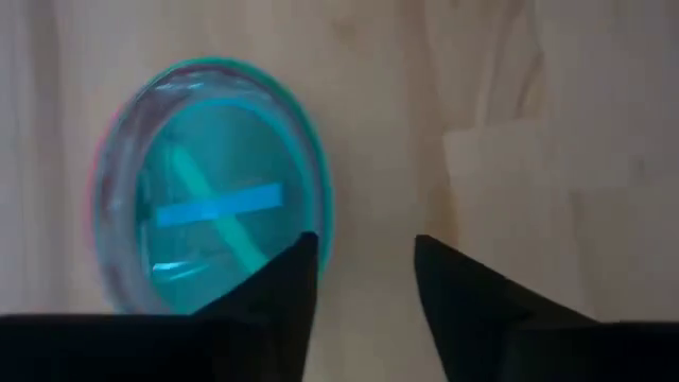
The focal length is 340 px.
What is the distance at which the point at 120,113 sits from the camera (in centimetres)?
20.6

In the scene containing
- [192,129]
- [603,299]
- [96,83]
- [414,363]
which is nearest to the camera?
[603,299]

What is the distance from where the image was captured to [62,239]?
0.724 ft

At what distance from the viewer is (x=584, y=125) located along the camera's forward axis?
0.14 m

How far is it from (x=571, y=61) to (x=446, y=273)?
0.399 feet

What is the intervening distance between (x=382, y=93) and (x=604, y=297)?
0.13 m

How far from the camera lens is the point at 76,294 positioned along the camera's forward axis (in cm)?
21.6

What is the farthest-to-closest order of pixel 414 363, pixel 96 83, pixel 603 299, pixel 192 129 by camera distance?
pixel 96 83
pixel 192 129
pixel 414 363
pixel 603 299

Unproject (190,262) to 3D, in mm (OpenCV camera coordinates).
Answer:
(-82, 37, 186)

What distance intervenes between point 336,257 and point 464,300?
0.334 feet

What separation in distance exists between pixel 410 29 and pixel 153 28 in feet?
0.50

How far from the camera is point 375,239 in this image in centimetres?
16.6

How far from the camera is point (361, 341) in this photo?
16.7cm

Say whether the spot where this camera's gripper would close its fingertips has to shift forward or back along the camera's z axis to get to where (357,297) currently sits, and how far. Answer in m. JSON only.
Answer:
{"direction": "forward", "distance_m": 0.058}

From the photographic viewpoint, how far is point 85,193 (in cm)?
21.6

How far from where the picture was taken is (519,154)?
0.15 m

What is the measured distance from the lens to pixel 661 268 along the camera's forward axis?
134mm

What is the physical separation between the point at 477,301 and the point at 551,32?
135 mm

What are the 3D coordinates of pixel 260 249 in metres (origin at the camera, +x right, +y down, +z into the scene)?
(-0.042, 0.028, 0.174)

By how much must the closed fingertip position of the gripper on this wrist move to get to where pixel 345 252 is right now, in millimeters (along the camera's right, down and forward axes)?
(-9, 9, 60)

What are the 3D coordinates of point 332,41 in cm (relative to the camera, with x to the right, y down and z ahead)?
(-0.5, -7.8, 17.4)

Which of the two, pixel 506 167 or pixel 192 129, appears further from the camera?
pixel 192 129

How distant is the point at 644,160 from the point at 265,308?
158mm

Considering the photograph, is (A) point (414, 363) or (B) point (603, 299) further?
(A) point (414, 363)

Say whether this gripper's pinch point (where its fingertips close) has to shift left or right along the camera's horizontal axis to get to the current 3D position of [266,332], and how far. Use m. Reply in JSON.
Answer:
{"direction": "left", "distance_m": 0.022}

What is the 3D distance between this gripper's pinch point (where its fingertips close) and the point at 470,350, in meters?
0.04

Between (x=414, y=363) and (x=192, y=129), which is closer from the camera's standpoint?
(x=414, y=363)
